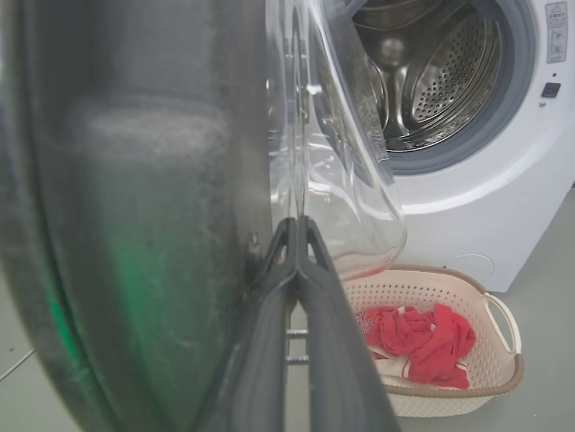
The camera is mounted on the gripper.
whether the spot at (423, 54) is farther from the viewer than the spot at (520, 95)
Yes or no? yes
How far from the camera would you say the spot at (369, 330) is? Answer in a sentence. The depth of the spot at (369, 330) is 22.0 inches.
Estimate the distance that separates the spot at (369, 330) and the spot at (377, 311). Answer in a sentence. The spot at (377, 311) lies at a distance from the spot at (369, 330) of about 2.1 inches.
